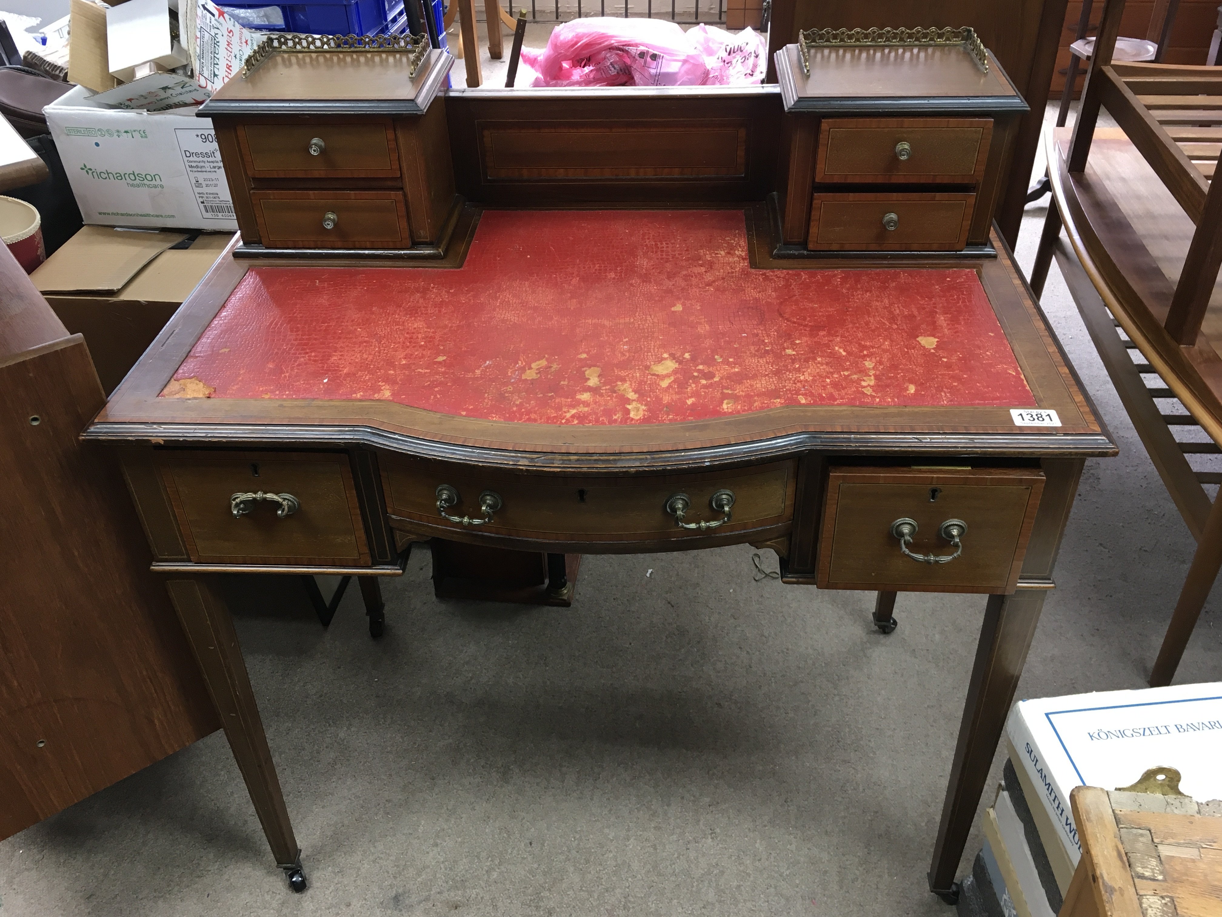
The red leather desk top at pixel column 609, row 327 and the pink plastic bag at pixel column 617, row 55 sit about 1.0 meters from each other.
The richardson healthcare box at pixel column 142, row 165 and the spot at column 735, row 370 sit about 1.1 meters from each other.
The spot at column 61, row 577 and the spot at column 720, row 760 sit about 0.9 meters from each other.
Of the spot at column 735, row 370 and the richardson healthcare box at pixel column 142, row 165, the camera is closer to the spot at column 735, row 370.
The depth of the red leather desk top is 1.5 meters.
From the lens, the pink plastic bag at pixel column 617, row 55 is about 2.3 meters away.
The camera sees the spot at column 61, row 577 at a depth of 1.4 meters.
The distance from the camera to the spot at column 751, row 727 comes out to 1.9 meters.
